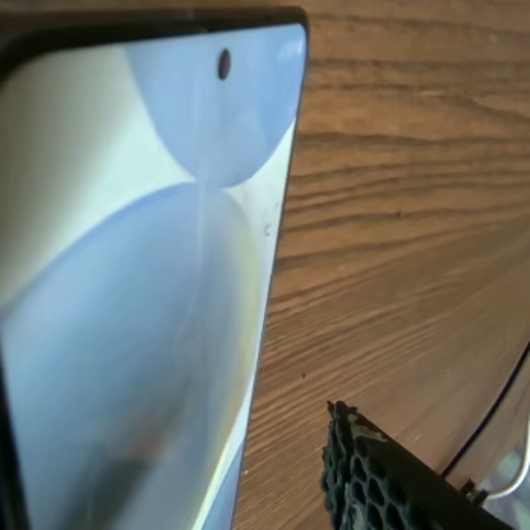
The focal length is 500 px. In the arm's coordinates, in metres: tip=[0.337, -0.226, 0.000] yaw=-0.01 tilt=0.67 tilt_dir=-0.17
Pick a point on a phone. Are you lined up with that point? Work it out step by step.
Phone: at (79, 134)
Going straight down, the gripper lands at: (177, 407)
Offset right in the image ≈ -0.014 m
Offset up in the image ≈ 0.059 m
Image right, in the arm's axes = (cos(yaw), sin(yaw)) = (cos(-0.01), sin(-0.01)) = (1.000, -0.010)
Image up, in the arm's axes = (-sin(yaw), cos(yaw)) = (0.010, 1.000)
Move = offset right × image right + offset up × image up = -0.014 × (1.000, -0.010) + 0.059 × (0.010, 1.000) = (-0.013, 0.059) m
Target = tip + move = (0.337, -0.226) + (-0.013, 0.059) = (0.324, -0.167) m
Distance to move = √((-0.013)² + 0.059²) = 0.060 m
Lined up (within 0.02 m)? 0.060 ≥ 0.02, so no
